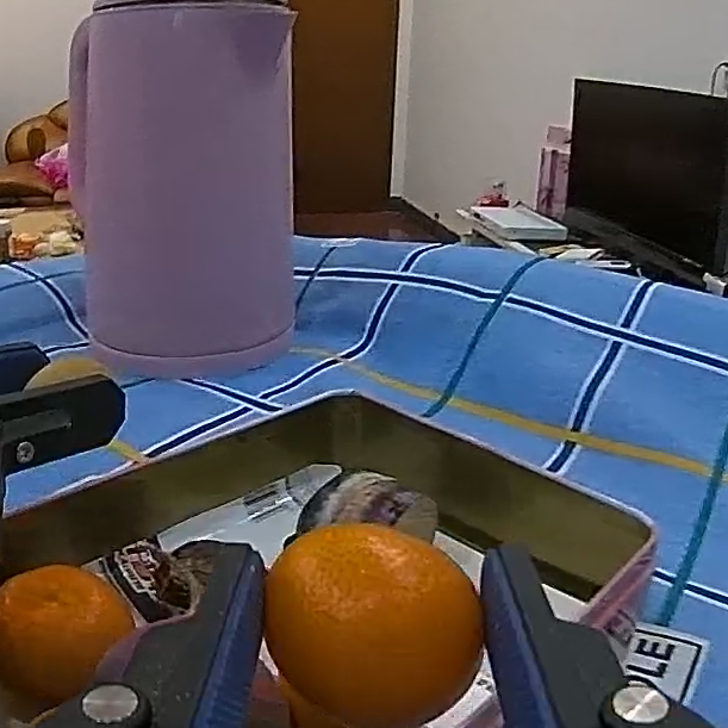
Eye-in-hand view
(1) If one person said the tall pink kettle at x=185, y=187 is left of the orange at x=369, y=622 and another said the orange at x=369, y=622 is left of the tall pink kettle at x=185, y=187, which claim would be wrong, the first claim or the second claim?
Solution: the second claim
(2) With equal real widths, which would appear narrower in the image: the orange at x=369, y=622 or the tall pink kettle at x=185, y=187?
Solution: the tall pink kettle
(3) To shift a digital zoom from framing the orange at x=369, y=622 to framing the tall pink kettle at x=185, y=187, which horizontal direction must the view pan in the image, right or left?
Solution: left
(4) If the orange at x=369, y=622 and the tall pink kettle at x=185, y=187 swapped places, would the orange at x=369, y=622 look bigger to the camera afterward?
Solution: no
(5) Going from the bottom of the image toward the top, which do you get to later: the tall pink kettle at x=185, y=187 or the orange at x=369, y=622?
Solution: the tall pink kettle
